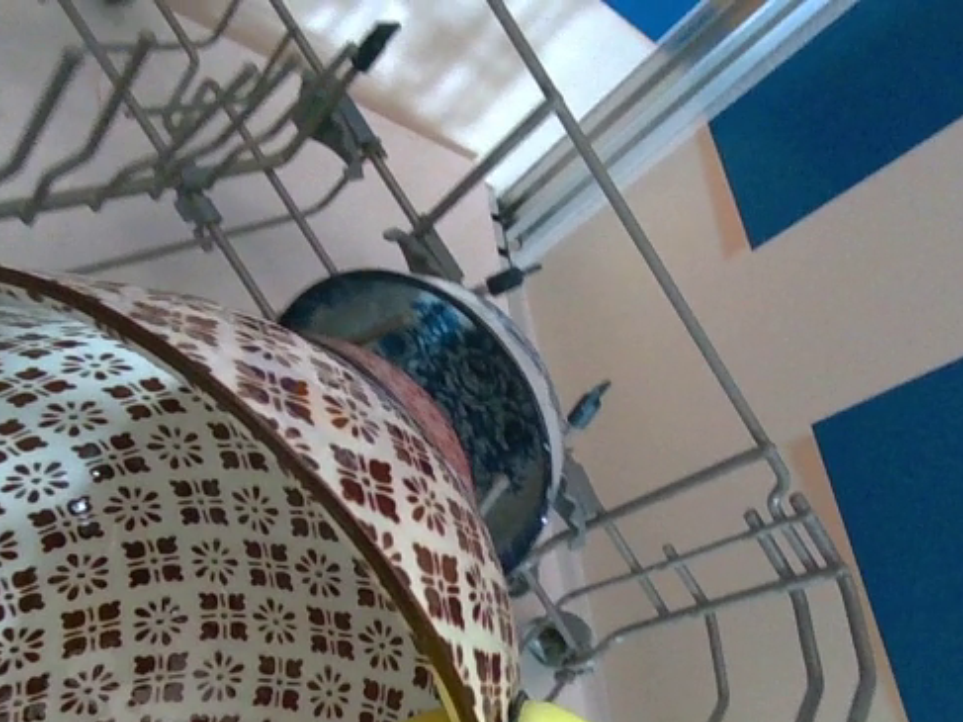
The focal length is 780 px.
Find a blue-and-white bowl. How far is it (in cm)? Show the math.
Location: (437, 331)
Endpoints: (351, 271), (554, 495)
Apparent size = √((554 - 351)² + (495 - 271)²) = 302 px
Physical size ≈ 9.5 cm
Depth = focal length · physical size / apparent size = 780 · 9.5 / 302 = 24.5 cm
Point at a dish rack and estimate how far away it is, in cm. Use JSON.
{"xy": [204, 137], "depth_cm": 33.1}
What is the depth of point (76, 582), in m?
0.143
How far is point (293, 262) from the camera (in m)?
0.338
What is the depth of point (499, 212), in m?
0.559
